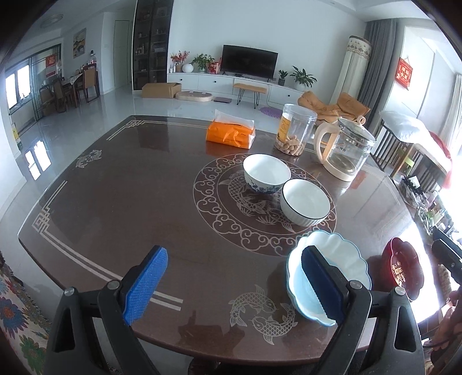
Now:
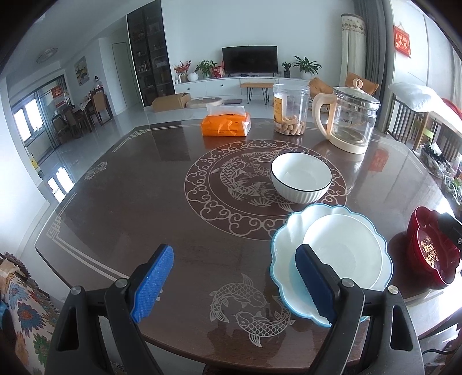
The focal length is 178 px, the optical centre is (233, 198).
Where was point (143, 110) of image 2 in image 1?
[131, 93]
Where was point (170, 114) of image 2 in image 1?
[158, 102]
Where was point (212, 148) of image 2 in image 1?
[217, 157]
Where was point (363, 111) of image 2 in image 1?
[360, 147]
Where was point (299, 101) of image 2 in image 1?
[304, 126]
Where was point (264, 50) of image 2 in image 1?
[264, 54]
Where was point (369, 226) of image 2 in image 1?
[356, 252]
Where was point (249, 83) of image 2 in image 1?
[243, 85]
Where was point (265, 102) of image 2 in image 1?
[255, 105]
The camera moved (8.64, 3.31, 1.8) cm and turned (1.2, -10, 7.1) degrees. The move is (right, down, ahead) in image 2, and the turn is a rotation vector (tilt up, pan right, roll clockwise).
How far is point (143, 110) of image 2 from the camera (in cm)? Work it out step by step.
In image 1: (131, 93)
Lens distortion: too large to triangulate
Estimated depth ≈ 304.2 cm
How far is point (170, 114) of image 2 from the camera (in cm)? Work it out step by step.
In image 1: (158, 102)
Lens distortion: too large to triangulate
Estimated depth ≈ 245.9 cm
